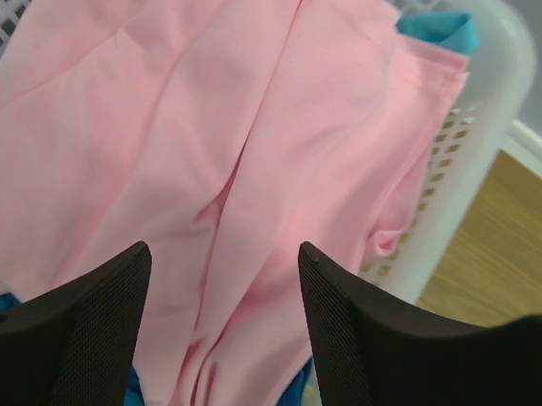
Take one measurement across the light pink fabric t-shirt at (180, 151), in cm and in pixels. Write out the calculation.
Physical span ~ 21.8 cm
Opposite edges: (3, 57), (377, 256)
Apparent span = sqrt((377 - 3)**2 + (256 - 57)**2) = 424 px
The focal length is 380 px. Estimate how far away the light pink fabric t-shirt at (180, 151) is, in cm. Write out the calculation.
Depth = focal length * physical span / apparent span = 380 * 21.8 / 424 = 19.5 cm
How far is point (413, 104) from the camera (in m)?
0.222
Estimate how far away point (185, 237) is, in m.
0.192
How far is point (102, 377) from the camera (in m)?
0.099
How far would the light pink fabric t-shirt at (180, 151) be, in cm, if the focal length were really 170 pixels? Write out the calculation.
Depth = focal length * physical span / apparent span = 170 * 21.8 / 424 = 8.7 cm
